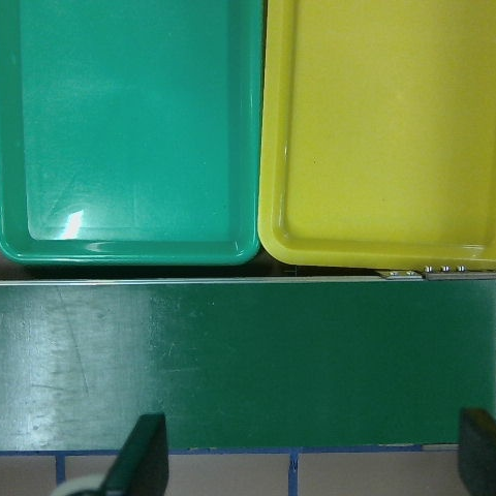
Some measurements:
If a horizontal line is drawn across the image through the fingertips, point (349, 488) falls below it.
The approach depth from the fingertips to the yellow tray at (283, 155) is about 12.5 in.
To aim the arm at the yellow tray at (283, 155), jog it 0.1 in left and 4.4 in up.
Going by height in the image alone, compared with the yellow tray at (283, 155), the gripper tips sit lower.
